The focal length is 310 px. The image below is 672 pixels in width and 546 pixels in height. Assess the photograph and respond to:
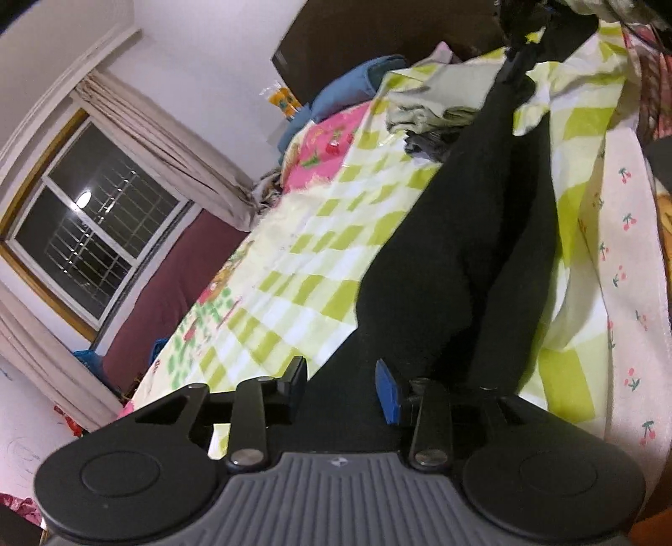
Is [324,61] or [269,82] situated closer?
[324,61]

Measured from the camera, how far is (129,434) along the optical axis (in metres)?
0.06

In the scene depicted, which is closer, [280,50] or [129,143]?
[280,50]

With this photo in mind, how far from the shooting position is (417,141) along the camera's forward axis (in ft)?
1.50

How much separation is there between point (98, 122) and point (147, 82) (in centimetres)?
50.3

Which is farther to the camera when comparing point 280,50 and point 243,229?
point 243,229

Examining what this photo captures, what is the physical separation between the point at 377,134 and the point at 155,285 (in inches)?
77.63

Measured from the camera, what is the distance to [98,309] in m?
2.09

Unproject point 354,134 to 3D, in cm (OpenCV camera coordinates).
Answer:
(4.2, -43.3, 78.2)

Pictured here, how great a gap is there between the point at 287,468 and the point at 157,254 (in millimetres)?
2471

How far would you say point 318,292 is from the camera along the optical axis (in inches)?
17.70

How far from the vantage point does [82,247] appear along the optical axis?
196.7 cm

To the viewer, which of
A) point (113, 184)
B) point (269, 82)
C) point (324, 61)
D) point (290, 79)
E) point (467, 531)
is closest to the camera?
point (467, 531)

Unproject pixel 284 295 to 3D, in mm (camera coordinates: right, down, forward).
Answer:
(-94, 4, 543)

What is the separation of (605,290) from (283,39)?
1.58 meters

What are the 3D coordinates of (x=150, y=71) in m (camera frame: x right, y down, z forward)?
(-1.514, -1.787, 1.713)

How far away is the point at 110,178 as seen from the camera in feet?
6.42

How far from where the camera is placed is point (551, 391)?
134mm

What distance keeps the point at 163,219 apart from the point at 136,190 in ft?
1.18

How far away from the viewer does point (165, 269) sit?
2.04 meters

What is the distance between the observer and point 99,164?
1879 millimetres

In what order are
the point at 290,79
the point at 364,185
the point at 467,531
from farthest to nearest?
the point at 290,79 > the point at 364,185 > the point at 467,531

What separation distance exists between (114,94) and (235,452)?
110.16 inches
